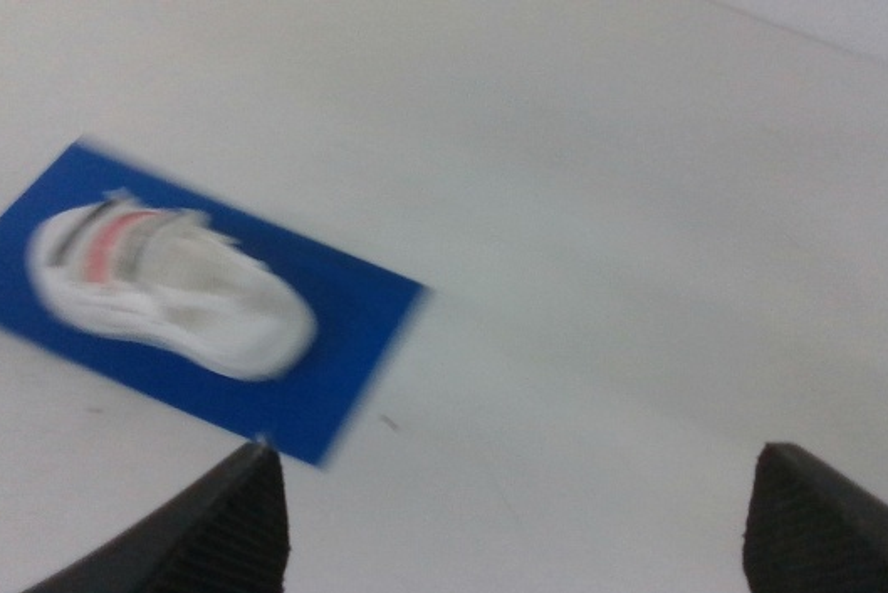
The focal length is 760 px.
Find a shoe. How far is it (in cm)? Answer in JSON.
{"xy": [165, 294], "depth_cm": 30.8}
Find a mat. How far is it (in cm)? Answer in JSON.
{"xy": [349, 343], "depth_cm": 35.0}
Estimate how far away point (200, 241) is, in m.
0.326
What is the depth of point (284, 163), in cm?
40.7
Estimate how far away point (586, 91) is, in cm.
45.9
